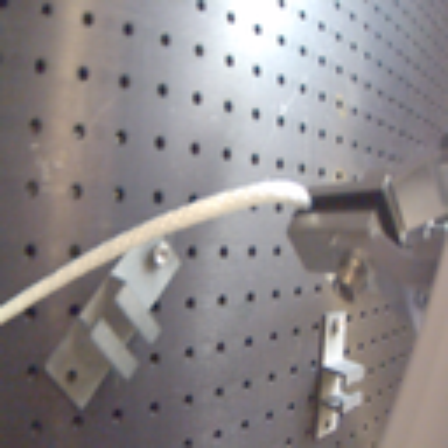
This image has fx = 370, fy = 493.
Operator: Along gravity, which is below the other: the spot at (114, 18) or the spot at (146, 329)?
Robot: The spot at (114, 18) is lower.
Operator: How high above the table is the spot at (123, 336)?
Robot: Its height is 2.2 cm.
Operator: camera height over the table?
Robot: The camera is at 19.9 cm.
